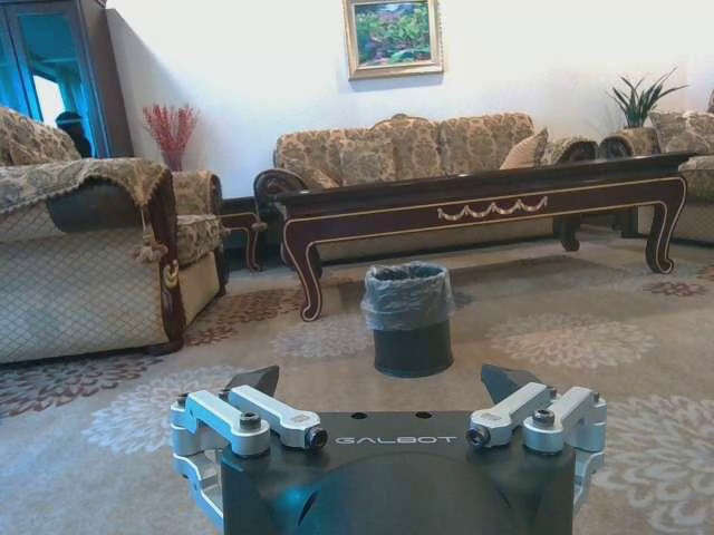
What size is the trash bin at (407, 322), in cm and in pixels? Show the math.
Physical span ≈ 33.3 cm
Edge pixels: (407, 263), (407, 376)
Apparent span = 376 - 263 = 113 px
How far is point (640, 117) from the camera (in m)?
3.559
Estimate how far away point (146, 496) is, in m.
0.794
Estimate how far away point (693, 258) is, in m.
2.106
